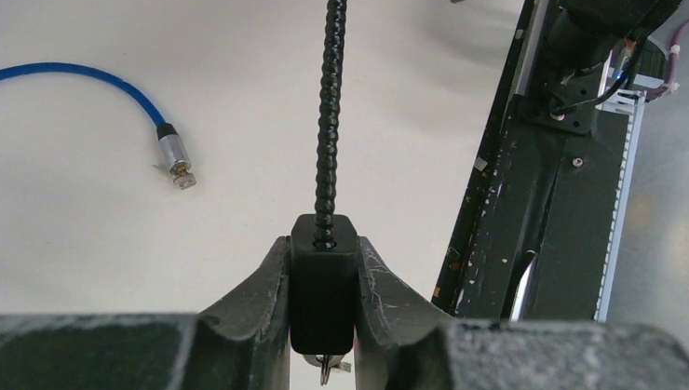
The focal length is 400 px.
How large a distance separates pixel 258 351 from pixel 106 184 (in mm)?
463

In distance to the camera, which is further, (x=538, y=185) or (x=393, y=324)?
(x=538, y=185)

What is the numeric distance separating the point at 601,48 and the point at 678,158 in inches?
5.36

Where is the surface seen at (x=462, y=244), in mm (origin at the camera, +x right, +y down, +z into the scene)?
(119, 50, 411)

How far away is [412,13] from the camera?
0.492 metres

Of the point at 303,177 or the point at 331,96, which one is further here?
the point at 303,177

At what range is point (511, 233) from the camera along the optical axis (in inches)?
15.67

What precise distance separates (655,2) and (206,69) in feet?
1.470

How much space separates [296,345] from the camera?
0.109 m

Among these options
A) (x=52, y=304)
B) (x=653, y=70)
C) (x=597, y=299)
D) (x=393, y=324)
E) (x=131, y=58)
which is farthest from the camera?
(x=131, y=58)

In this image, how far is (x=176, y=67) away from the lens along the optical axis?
492 millimetres

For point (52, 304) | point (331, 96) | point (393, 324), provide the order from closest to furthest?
point (393, 324) → point (331, 96) → point (52, 304)

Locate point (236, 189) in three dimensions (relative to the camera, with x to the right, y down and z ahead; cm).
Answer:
(-11.8, -0.6, 43.6)

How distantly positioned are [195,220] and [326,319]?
0.355m

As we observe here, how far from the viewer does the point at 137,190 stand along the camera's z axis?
0.443 metres

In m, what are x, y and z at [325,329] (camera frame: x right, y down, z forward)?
(-0.005, 0.037, 0.109)

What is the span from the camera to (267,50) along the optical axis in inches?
19.29

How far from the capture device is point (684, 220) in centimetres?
39.1

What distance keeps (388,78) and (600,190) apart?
24.9 centimetres

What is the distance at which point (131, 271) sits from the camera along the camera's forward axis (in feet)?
1.360

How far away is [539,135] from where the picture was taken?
426mm

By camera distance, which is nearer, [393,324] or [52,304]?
[393,324]

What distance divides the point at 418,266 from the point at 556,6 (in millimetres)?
344
